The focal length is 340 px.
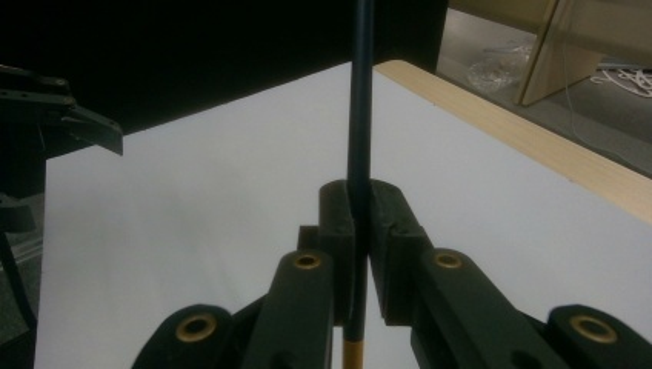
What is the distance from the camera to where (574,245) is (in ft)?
0.97

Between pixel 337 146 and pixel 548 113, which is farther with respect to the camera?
pixel 548 113

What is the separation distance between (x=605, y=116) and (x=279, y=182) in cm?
186.8

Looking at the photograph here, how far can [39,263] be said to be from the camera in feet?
1.09

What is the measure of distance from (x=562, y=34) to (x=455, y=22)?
1.21 metres

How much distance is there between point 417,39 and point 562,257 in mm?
1344

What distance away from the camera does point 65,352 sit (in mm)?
258

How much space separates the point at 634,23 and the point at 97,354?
174.4 cm

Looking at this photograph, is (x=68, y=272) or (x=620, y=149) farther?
(x=620, y=149)

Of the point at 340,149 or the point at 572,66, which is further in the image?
the point at 572,66

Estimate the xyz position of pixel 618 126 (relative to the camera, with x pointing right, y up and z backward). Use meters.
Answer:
(1.344, 0.265, -1.521)

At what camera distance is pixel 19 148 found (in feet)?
0.78

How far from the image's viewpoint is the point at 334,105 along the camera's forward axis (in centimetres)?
49.3

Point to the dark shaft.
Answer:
[359,116]

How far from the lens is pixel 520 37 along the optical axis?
2.18 meters

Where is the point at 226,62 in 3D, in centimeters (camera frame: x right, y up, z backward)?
(-31.3, 38.8, -105.6)

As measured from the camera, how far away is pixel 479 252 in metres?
0.30

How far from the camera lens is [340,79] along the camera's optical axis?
550 mm
